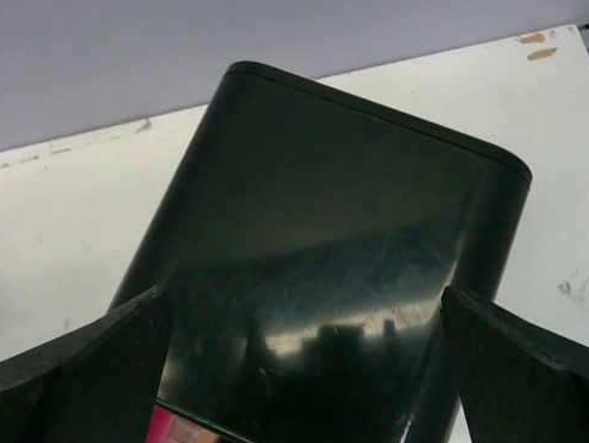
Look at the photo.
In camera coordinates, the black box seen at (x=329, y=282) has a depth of 24.1cm.
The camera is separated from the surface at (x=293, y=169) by 25.6cm.
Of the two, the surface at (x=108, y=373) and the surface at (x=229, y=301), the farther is the surface at (x=229, y=301).
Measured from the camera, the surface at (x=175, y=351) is 23.8cm away.
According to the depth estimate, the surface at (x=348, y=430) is 22.4cm from the camera.
